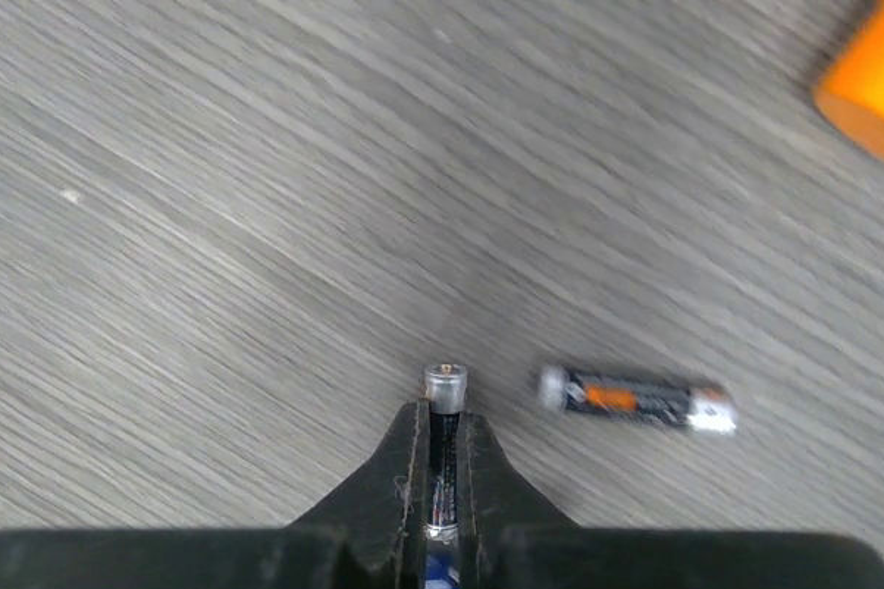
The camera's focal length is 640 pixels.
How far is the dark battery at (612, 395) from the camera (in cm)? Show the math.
True span ≈ 4.3 cm
Opposite edges: (539, 385), (734, 412)
Apparent span = √((734 - 539)² + (412 - 385)²) = 197 px
Distance from the camera = focal length · true span / apparent span = 640 · 4.3 / 197 = 14.0 cm
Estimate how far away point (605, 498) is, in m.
0.156
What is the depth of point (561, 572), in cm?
3.3
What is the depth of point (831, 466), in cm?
14.8
